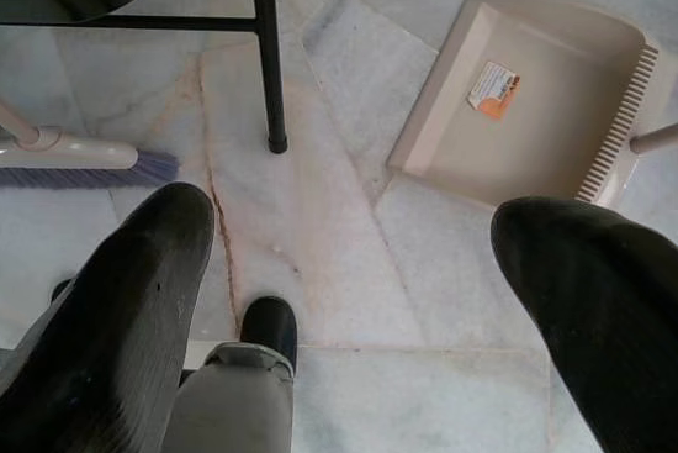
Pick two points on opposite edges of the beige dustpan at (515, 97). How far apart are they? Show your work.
True size ≈ 25.9 cm
Edges: (433, 65), (648, 151)
Size in the image = sqrt((648 - 433)^2 + (151 - 65)^2) = 232 px
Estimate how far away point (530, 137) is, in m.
0.62
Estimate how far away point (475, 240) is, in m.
0.63
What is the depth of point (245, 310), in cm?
65.1
